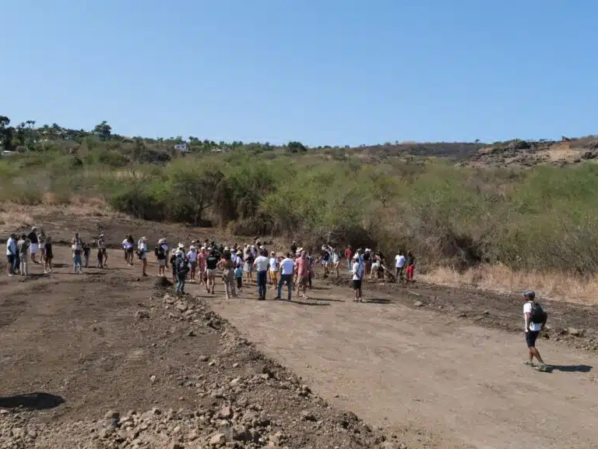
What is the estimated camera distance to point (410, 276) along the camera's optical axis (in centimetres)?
2574

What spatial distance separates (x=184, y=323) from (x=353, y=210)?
19568mm

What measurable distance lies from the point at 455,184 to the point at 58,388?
99.4ft

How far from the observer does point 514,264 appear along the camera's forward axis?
26479mm

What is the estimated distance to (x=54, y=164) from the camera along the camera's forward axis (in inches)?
2452

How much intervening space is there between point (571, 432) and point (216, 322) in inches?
332

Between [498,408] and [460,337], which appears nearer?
[498,408]

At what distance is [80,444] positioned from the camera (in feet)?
24.1

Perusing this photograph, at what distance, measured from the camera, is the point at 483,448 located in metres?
8.53

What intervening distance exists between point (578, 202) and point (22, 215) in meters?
32.3

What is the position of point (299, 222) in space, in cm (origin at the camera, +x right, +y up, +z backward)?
(2, 11, -3672)

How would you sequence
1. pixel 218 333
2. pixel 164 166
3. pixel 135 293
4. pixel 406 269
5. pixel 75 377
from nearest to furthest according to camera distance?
1. pixel 75 377
2. pixel 218 333
3. pixel 135 293
4. pixel 406 269
5. pixel 164 166

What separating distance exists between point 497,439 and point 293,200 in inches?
1167

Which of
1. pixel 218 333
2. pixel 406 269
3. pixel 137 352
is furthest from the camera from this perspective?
pixel 406 269

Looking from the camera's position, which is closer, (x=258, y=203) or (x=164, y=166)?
(x=258, y=203)

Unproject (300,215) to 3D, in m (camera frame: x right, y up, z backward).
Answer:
(0.11, 0.52, -35.97)

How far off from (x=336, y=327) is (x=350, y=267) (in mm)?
12254

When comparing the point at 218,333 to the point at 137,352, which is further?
the point at 218,333

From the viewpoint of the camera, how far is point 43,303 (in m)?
16.7

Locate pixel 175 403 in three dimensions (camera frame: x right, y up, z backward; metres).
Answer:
(-1.75, -2.53, -8.82)

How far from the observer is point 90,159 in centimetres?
6638

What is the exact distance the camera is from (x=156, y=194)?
48.0 m

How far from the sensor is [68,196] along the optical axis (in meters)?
49.1
